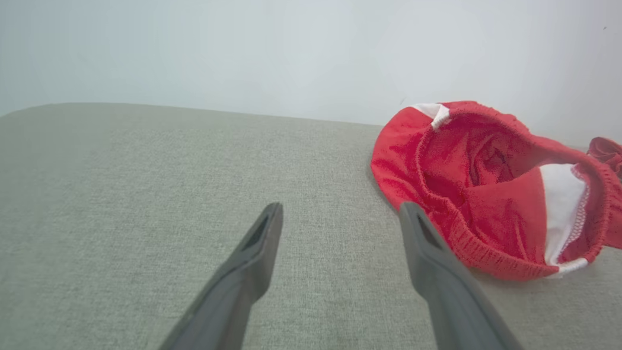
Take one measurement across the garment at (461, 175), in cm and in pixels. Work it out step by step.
Actual span: about 20.0 cm
Opposite edges: (381, 133), (600, 248)
Span in pixels = sqrt((600 - 381)^2 + (248 - 133)^2) = 247 px
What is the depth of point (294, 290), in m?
0.186
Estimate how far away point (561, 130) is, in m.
0.667
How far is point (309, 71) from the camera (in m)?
0.537
